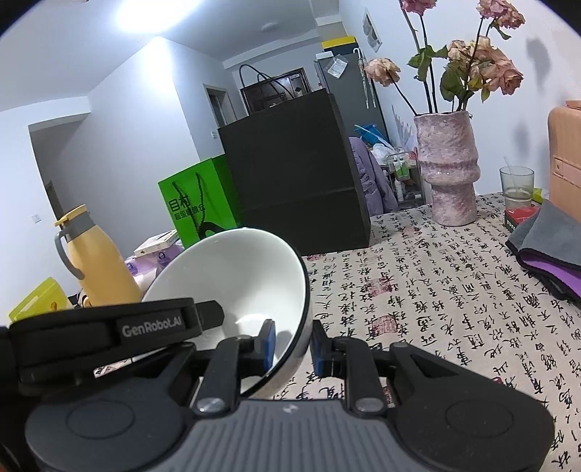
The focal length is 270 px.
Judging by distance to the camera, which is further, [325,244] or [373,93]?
[373,93]

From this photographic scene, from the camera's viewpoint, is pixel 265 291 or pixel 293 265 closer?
pixel 293 265

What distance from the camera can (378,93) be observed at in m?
2.384

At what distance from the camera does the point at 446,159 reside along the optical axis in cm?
43.7

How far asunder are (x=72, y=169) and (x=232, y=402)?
4416mm

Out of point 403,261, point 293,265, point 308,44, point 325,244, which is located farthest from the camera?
point 308,44

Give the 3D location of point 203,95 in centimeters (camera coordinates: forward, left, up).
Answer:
(293.1, 115.7, 219.8)

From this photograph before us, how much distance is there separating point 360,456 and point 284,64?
5.125m

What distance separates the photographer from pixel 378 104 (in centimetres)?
251.7

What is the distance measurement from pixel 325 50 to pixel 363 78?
586mm

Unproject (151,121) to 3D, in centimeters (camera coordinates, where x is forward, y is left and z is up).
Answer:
(246.6, 158.8, 159.8)

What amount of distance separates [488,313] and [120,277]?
29.21 inches

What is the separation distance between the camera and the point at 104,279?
0.535 m

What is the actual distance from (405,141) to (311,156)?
1.932 metres

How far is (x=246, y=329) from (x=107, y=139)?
3.711 metres

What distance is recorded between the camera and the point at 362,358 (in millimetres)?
81

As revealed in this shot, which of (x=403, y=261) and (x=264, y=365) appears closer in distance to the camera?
(x=264, y=365)

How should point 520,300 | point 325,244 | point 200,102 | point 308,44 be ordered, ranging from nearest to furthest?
point 520,300, point 325,244, point 200,102, point 308,44

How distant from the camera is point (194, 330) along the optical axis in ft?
0.342

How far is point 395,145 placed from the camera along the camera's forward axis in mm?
2413

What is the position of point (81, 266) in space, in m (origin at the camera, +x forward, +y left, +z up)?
(0.493, 0.493, -0.011)

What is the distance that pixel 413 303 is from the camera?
0.358 meters

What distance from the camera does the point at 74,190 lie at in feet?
9.670
